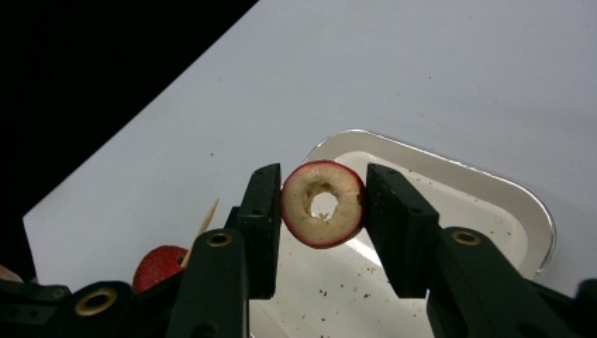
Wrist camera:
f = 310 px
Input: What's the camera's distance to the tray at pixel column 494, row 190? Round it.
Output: 17cm
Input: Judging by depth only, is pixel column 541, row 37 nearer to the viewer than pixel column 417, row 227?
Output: no
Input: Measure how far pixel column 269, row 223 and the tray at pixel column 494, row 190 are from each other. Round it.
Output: 15cm
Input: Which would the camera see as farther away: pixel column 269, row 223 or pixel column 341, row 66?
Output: pixel column 341, row 66
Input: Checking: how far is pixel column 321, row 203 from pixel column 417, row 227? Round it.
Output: 15cm
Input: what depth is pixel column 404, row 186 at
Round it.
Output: 8cm
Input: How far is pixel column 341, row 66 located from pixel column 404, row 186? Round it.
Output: 26cm
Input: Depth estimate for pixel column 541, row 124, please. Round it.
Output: 19cm
